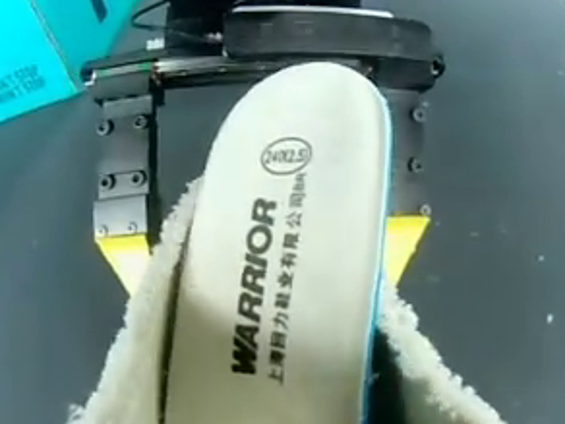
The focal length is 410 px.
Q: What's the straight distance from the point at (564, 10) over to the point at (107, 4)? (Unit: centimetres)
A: 39.2 centimetres
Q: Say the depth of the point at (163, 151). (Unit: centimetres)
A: 21.4 centimetres
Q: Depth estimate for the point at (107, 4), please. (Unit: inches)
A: 10.4 inches
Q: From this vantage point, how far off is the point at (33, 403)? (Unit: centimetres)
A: 15.3 centimetres
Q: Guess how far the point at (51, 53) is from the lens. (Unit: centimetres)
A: 21.6 centimetres
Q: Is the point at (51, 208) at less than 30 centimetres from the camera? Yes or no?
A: yes
